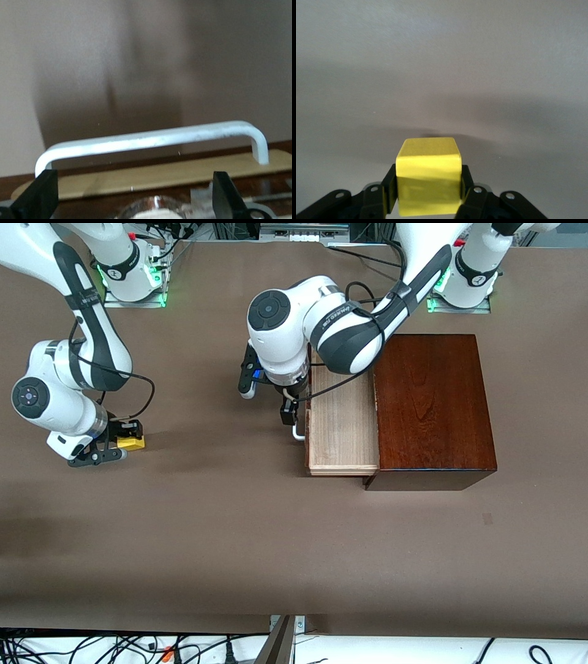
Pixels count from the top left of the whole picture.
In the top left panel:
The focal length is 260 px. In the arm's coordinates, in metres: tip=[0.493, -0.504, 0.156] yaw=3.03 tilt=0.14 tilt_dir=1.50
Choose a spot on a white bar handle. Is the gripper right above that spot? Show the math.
White bar handle: at (153, 142)
Where the gripper would land: (143, 97)
Gap right in the picture: about 0.012 m
Gap up in the picture: about 0.011 m (as if seen from straight overhead; perspective puts the point's pixel below the landing spot)
Picture right, in the arm's axes = (cos(yaw), sin(yaw)) = (cos(3.03), sin(3.03)) = (-0.994, 0.111)
Picture up, in the arm's axes = (-sin(yaw), cos(yaw)) = (-0.111, -0.994)
Move = gap right * picture right + gap up * picture up = 0.012 * (-0.994, 0.111) + 0.011 * (-0.111, -0.994) = (-0.013, -0.010) m
Target = tip + move = (0.493, -0.504) + (-0.013, -0.010) = (0.480, -0.514) m
Distance to move = sqrt((-0.013)^2 + (-0.010)^2) = 0.016 m
Lined up (within 0.02 m)? 0.016 < 0.02, so yes
